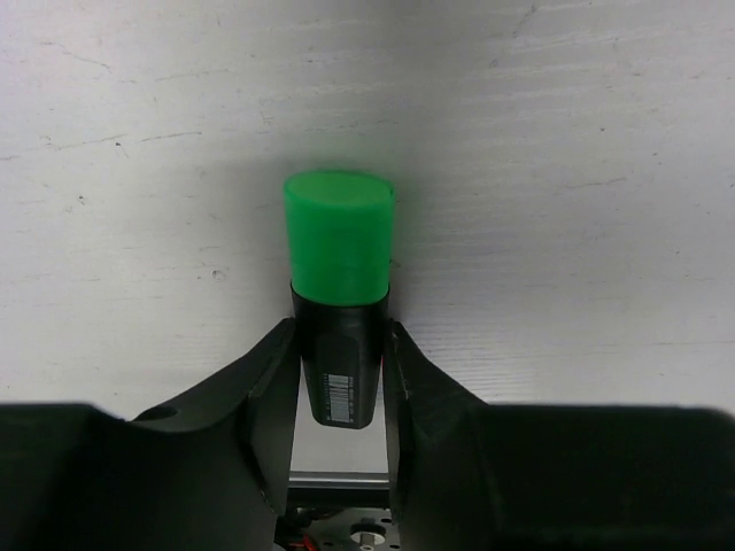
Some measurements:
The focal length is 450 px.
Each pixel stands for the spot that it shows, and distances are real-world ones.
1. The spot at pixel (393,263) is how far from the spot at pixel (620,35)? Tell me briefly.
approx 74 mm
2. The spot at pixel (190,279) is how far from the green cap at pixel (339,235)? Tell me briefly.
approx 61 mm
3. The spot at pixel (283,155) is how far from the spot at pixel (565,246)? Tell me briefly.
approx 79 mm
